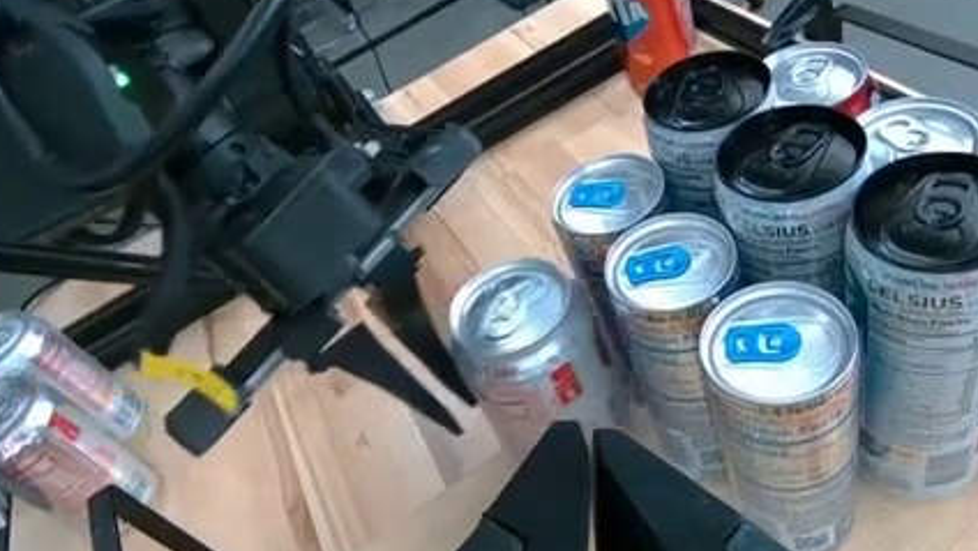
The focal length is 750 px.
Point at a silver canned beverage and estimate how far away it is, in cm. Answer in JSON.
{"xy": [792, 153], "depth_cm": 27.6}
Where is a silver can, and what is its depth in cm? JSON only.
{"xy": [527, 349], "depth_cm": 30.1}
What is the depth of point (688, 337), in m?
0.28
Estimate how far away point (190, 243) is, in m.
0.29
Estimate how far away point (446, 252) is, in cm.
62.3
